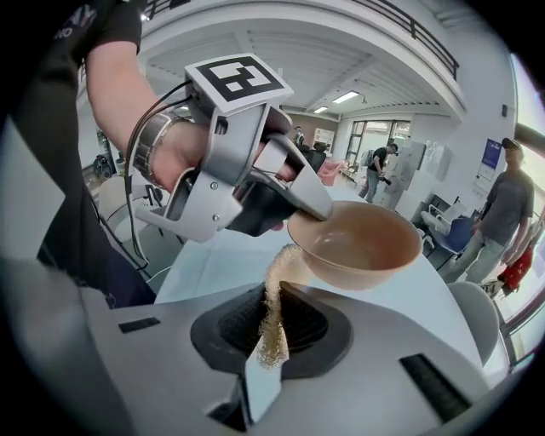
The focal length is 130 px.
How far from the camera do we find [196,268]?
8.53 inches

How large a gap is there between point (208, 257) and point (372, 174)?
335.2 centimetres

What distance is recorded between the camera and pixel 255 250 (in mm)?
268

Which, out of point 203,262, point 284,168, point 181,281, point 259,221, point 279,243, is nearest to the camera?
point 284,168

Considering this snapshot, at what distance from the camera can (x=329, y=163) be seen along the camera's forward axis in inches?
110.86

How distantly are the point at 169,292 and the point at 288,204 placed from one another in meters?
0.249

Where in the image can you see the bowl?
(358, 243)

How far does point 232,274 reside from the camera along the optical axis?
0.712 feet

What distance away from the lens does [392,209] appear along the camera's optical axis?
2.393 meters

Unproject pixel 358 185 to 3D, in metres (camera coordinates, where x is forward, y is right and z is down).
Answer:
(3.717, 2.733, -1.099)

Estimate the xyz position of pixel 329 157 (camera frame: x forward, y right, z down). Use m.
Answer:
(5.623, 2.641, -2.997)

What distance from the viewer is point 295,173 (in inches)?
4.84

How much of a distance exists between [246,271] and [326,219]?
16.9cm

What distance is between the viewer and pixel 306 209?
0.443 ft

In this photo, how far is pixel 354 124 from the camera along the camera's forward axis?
4.171 m

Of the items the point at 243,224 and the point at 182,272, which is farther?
the point at 182,272

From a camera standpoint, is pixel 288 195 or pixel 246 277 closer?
pixel 288 195

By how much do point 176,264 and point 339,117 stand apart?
7099mm
